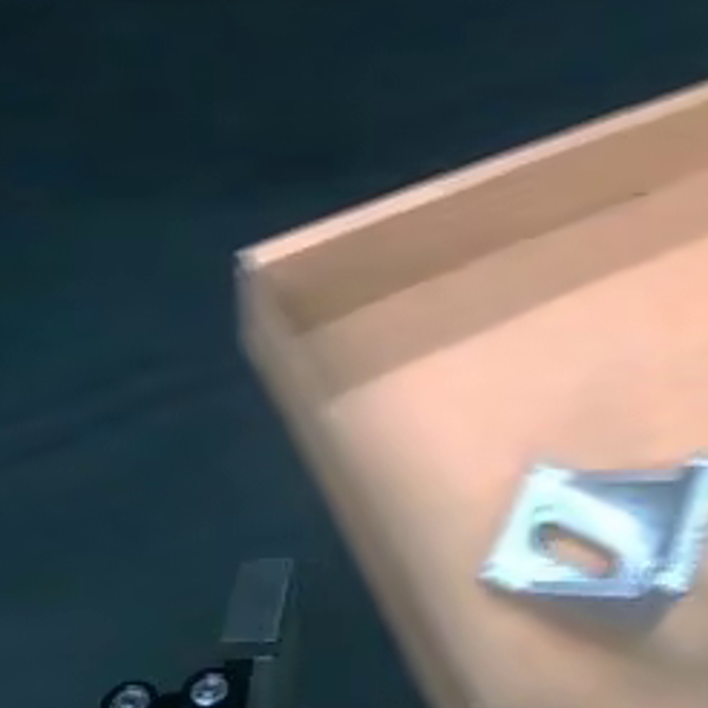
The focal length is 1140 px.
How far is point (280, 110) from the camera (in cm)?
35.6
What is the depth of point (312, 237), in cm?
28.2
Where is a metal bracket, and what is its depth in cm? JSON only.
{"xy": [605, 539], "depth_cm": 28.6}
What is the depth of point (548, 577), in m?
0.279
